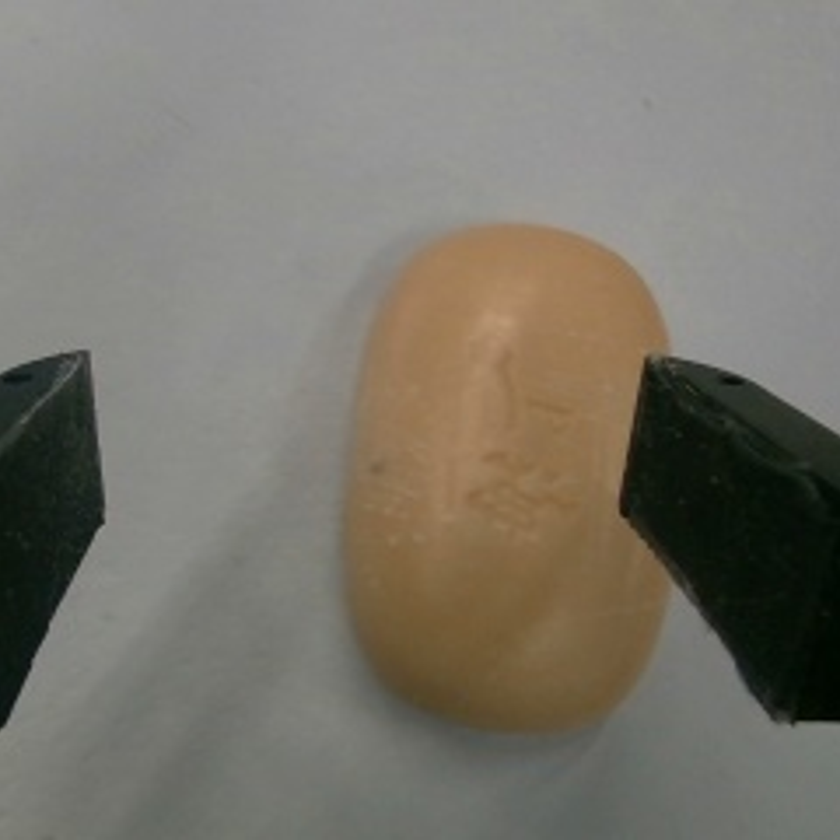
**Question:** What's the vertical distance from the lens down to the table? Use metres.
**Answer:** 0.156

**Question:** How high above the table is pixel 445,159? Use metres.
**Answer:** 0.000

